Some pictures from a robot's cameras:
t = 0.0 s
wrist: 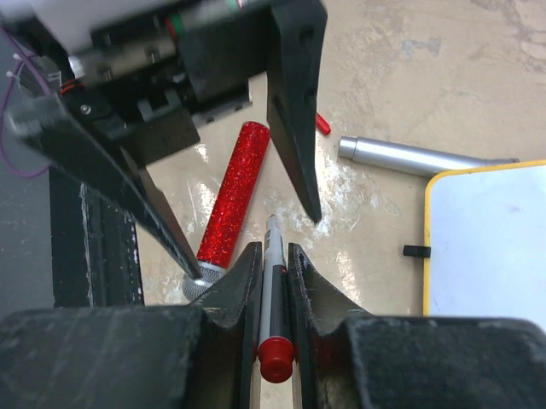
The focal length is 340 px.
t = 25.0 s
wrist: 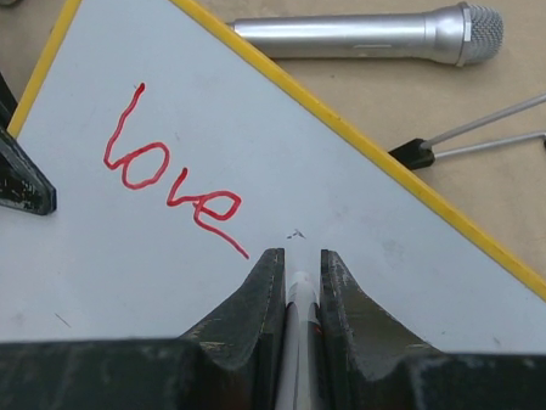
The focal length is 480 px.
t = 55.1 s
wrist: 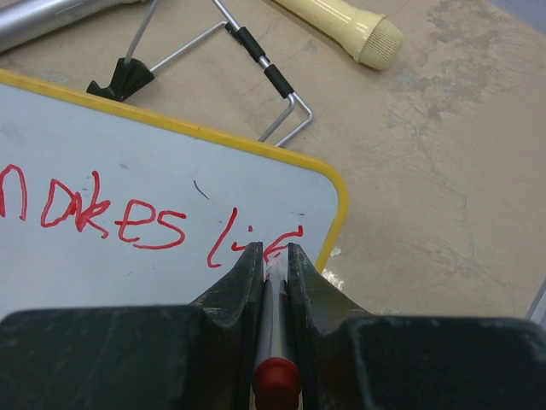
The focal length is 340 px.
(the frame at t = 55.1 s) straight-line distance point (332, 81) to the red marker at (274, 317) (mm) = 317
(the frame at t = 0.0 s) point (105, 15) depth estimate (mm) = 113
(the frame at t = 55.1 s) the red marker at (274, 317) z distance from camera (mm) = 96
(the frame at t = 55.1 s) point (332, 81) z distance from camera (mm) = 359
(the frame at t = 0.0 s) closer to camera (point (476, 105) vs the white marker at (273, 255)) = white marker at (273, 255)
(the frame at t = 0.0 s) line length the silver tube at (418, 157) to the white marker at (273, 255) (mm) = 319
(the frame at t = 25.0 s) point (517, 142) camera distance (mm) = 371
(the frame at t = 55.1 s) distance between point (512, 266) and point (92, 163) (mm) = 372
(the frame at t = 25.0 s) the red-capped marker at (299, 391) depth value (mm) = 87
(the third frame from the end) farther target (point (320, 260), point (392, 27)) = point (392, 27)
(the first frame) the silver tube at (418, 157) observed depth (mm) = 401
